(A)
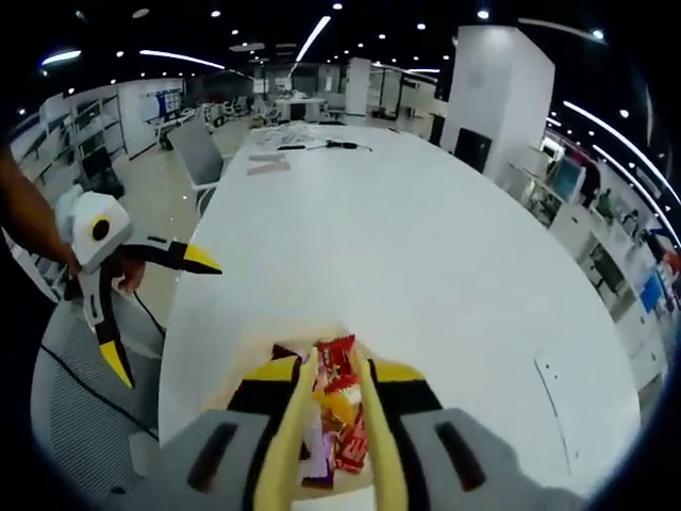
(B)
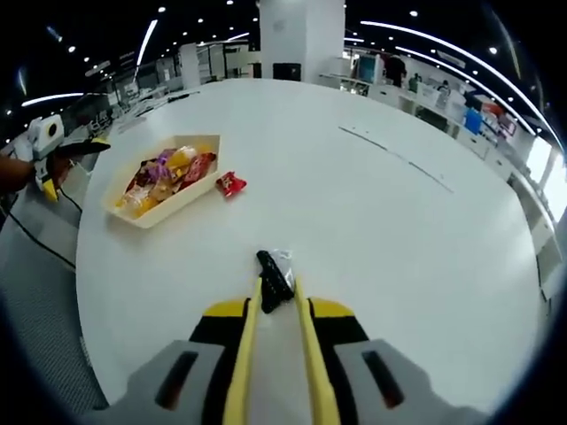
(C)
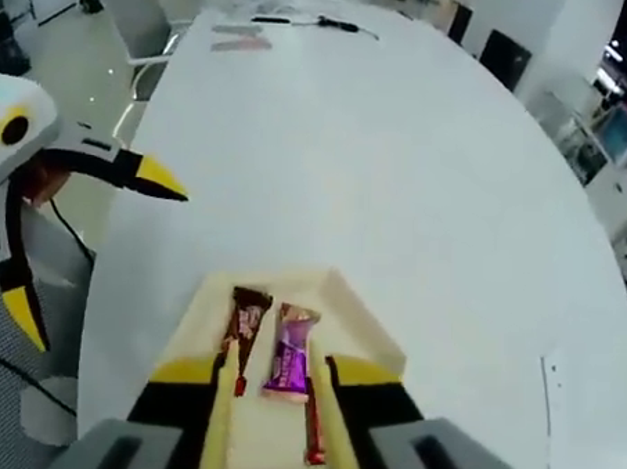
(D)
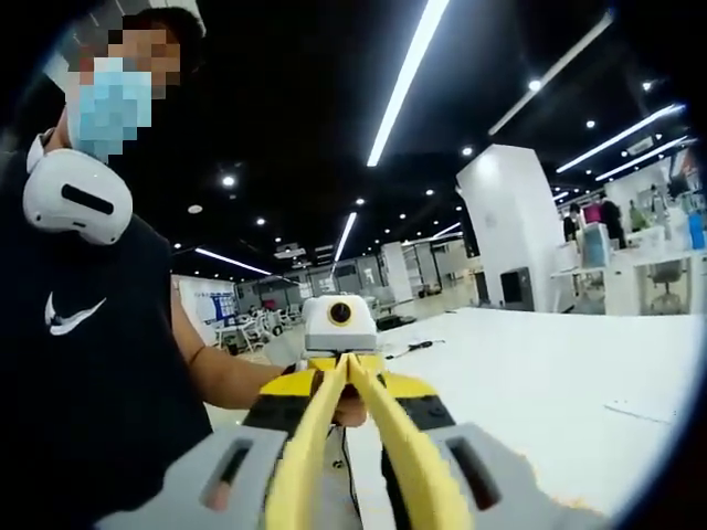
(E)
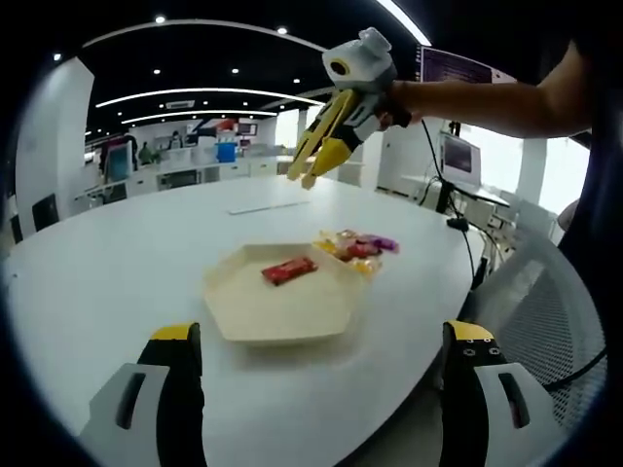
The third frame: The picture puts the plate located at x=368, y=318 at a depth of 0.26m.
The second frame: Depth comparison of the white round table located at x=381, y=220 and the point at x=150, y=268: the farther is the white round table located at x=381, y=220.
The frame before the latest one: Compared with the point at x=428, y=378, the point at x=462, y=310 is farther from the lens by 0.96m.
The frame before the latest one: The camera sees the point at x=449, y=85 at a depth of 1.55m.
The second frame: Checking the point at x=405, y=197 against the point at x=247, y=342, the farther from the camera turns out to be the point at x=405, y=197.
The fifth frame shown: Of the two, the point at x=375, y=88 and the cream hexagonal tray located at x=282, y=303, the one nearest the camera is the point at x=375, y=88.
